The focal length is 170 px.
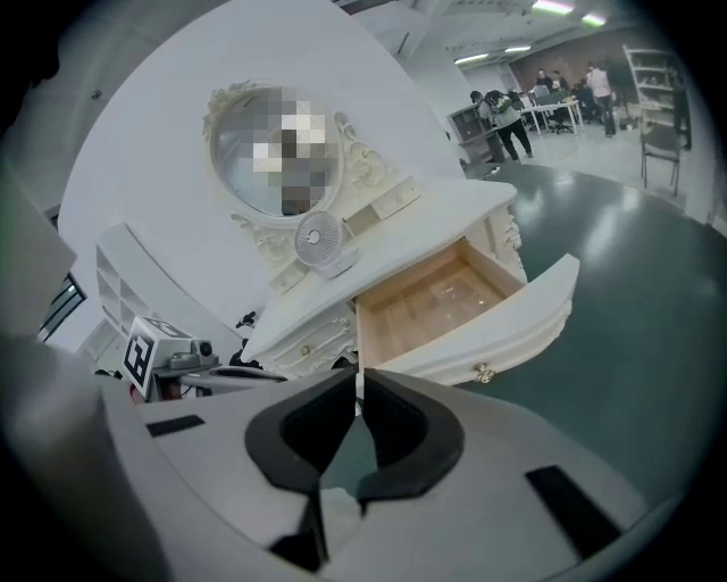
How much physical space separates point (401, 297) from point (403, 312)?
54 millimetres

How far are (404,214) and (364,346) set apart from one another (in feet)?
1.38

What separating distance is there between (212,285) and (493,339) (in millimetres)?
1249

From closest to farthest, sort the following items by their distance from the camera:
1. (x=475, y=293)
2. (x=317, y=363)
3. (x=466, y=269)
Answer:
(x=475, y=293) → (x=466, y=269) → (x=317, y=363)

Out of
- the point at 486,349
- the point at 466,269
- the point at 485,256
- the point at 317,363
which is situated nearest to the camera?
the point at 486,349

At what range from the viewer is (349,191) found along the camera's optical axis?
0.62m

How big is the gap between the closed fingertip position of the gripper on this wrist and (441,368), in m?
0.17

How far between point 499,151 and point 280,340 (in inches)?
177.68

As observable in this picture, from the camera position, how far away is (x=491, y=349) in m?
0.18

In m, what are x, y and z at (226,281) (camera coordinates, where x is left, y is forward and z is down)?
(0.769, 0.830, -0.045)

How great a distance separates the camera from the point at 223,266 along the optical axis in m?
0.78

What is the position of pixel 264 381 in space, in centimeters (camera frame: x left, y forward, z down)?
(9.6, 14.4, 9.0)

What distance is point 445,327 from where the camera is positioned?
0.34 meters

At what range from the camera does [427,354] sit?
8.40 inches

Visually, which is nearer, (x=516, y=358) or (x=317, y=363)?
(x=516, y=358)

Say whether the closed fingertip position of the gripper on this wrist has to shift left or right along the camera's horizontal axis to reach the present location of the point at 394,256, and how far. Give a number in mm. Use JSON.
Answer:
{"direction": "right", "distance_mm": 80}

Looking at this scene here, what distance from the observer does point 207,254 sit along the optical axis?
2.408 ft

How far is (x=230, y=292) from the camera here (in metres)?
0.87

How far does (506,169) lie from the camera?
1.78 m

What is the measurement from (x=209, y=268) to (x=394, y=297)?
3.307 ft

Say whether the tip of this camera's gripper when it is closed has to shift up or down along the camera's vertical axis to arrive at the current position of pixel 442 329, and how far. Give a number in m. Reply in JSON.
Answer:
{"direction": "down", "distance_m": 0.031}

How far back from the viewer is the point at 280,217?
2.210 feet

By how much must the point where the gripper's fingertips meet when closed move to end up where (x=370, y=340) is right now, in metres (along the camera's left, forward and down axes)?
(-0.027, 0.278, 0.064)

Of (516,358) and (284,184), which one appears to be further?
(284,184)

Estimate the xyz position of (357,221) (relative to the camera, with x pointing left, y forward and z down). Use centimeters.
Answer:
(1.7, 60.1, -24.8)

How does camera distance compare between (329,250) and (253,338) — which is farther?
(253,338)

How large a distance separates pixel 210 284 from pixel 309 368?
2.718 ft
